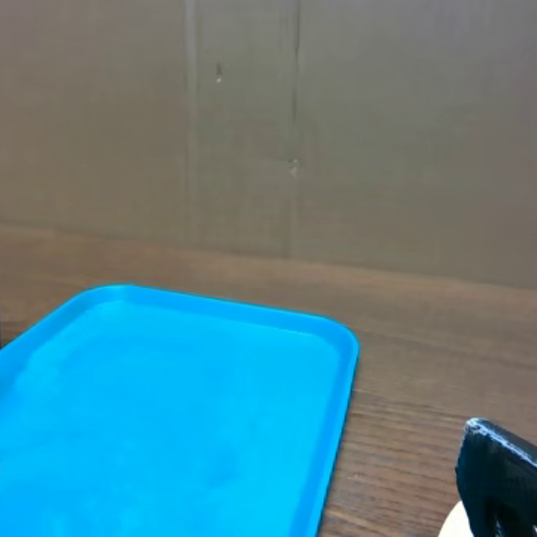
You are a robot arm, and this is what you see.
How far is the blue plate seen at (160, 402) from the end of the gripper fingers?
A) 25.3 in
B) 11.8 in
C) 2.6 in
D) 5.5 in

B)

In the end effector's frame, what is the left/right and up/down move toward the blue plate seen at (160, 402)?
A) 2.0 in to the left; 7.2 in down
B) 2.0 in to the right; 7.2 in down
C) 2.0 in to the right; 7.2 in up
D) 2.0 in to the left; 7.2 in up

A)

